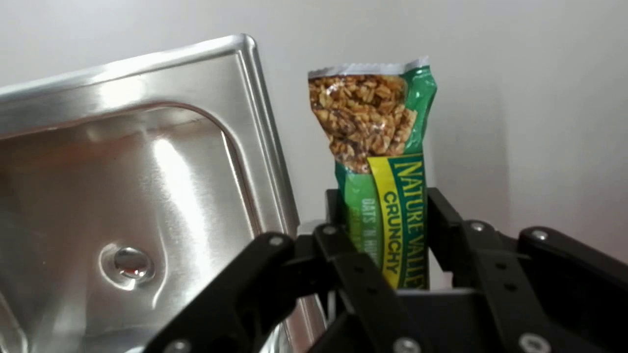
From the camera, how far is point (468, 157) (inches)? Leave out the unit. 10.5
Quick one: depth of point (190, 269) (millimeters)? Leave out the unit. 420
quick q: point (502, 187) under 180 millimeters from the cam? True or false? false
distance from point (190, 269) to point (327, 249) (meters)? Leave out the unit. 0.356
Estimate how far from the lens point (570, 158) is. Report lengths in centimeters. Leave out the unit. 26.4
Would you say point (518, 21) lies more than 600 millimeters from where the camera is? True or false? false
